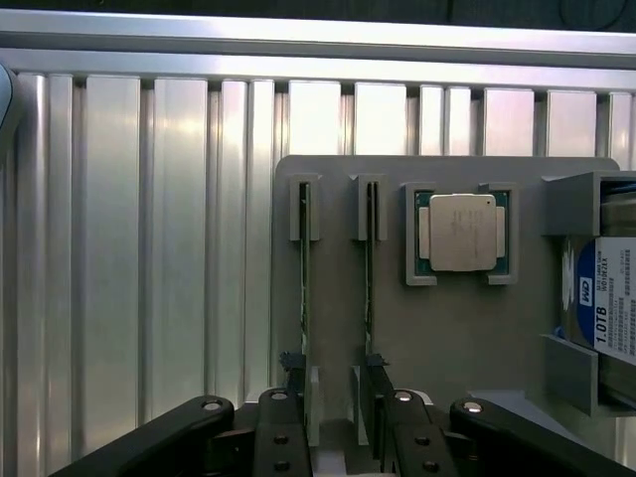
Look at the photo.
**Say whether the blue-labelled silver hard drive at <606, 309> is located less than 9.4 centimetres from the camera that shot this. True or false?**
False

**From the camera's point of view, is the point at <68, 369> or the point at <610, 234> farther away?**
The point at <68, 369>

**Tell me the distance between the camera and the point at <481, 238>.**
21.8 centimetres

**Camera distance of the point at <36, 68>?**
22.8 centimetres

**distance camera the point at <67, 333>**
23.2 centimetres

